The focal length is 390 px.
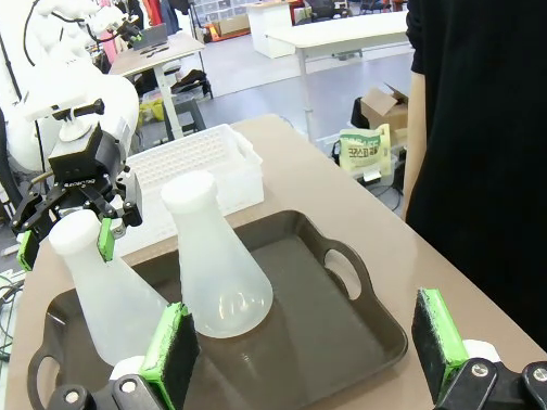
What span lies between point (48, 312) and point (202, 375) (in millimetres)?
249

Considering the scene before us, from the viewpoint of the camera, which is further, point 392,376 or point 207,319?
point 207,319

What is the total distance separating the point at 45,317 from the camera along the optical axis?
17.79 inches

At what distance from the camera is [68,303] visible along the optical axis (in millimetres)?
485

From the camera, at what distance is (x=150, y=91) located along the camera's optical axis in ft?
14.517

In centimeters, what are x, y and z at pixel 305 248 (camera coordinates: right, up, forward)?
(4.2, -5.8, 51.9)

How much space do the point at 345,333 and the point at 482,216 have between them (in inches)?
8.16

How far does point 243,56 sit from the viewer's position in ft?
18.518

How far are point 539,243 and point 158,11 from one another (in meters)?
3.671

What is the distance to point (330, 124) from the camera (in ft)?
10.353

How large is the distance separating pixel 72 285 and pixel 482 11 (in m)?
0.644

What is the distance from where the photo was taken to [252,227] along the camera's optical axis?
0.541m

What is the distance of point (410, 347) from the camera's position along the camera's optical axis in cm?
36.5

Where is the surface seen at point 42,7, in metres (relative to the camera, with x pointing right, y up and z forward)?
(-1.244, 1.057, 1.657)

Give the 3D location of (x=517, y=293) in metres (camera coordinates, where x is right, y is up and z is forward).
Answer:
(0.288, -0.104, 0.396)

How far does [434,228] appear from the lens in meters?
0.498

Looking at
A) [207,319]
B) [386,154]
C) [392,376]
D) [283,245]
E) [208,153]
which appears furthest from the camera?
[386,154]

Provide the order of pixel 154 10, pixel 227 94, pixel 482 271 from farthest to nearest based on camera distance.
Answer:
pixel 227 94, pixel 154 10, pixel 482 271

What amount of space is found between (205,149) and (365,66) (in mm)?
4211

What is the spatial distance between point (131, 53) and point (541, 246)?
305.1cm

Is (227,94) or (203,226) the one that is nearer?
(203,226)

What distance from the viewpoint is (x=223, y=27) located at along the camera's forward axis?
6.281 m

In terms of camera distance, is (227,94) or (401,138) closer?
(401,138)
